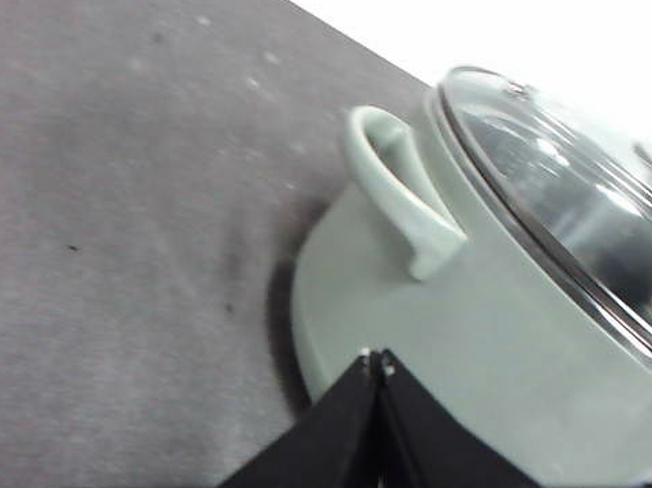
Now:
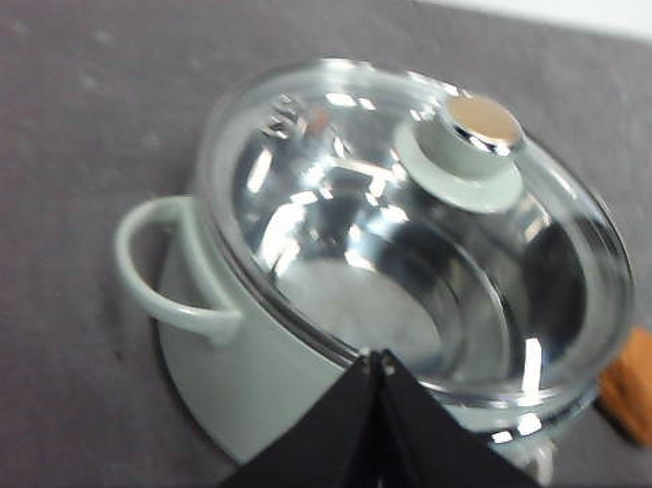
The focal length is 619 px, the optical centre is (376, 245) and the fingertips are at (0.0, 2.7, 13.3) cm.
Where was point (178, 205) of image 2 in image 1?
[400, 125]
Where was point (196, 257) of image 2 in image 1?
[418, 172]
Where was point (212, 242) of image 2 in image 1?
[448, 154]
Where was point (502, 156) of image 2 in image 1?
out of view
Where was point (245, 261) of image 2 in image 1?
[494, 174]
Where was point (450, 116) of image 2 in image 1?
out of view
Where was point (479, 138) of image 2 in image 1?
out of view
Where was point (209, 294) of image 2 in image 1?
[433, 207]
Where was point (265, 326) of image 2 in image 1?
[501, 254]
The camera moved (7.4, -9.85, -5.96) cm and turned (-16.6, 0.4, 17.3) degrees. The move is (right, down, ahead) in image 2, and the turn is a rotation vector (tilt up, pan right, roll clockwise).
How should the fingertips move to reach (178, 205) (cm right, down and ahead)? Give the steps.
Same point in image 1: (400, 125)
Lens distortion: small
With the camera's turn undone = (400, 125) rotated by (16.6, -0.4, -17.3) degrees = (328, -77)
Parallax in y = -77 − 205 = -282 px
Pixels from centre = -77 − 245 = -322 px
Depth = (focal length × move down − pixels from centre × move ahead) ÷ parallax = (619 × (-9.85) − (-322) × (-5.96)) ÷ (-282) = (-6097.15 − 1919.12) ÷ (-282) = -8016.27 ÷ (-282) = 28.4 cm
Right of the camera = (x − centre x) × depth ÷ focal length = (178 − 376) × 28.4 ÷ 619 = -9.1 cm
Down from the camera = (y − centre y) × depth ÷ focal length = (205 − 245) × 28.4 ÷ 619 = -1.8 cm
From the fingertips = (right, down, depth) − fingertips = (-9.1, -1.8, 28.4) − (0.0, 2.7, 13.3) = (-9.1, -4.5, 15.1) cm
Between the fingers? no
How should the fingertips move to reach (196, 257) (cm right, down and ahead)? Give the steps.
Same point in image 1: (418, 172)
Lens distortion: small
With the camera's turn undone = (418, 172) rotated by (16.6, -0.4, -17.3) degrees = (363, -29)
Parallax in y = -29 − 257 = -286 px
Pixels from centre = -29 − 245 = -274 px
Depth = (focal length × move down − pixels from centre × move ahead) ÷ parallax = (619 × (-9.85) − (-274) × (-5.96)) ÷ (-286) = (-6097.15 − 1633.04) ÷ (-286) = -7730.19 ÷ (-286) = 27.0 cm
Right of the camera = (x − centre x) × depth ÷ focal length = (196 − 376) × 27.0 ÷ 619 = -7.9 cm
Down from the camera = (y − centre y) × depth ÷ focal length = (257 − 245) × 27.0 ÷ 619 = 0.5 cm
From the fingertips = (right, down, depth) − fingertips = (-7.9, 0.5, 27.0) − (0.0, 2.7, 13.3) = (-7.9, -2.2, 13.7) cm
Between the fingers? no
